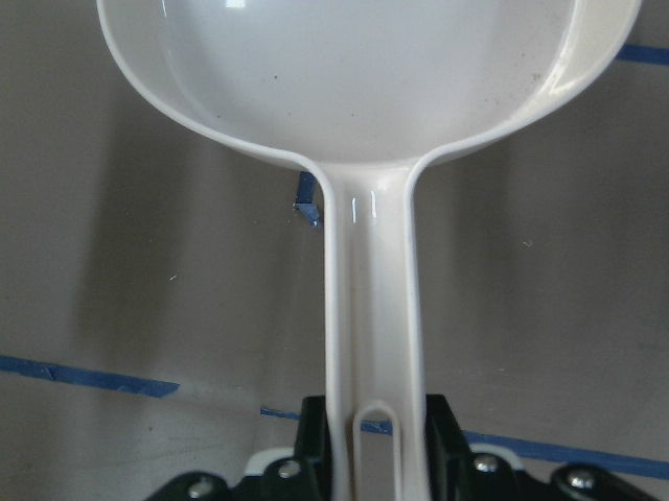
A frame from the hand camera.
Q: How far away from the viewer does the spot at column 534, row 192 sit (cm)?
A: 30.2 centimetres
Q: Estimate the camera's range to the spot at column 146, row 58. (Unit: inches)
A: 7.9 inches
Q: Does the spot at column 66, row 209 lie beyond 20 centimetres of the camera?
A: Yes
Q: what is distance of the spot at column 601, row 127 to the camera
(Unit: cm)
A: 30.2 centimetres
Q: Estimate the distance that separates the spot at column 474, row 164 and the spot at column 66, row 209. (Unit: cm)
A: 26.6 centimetres
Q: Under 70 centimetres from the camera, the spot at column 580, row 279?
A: Yes
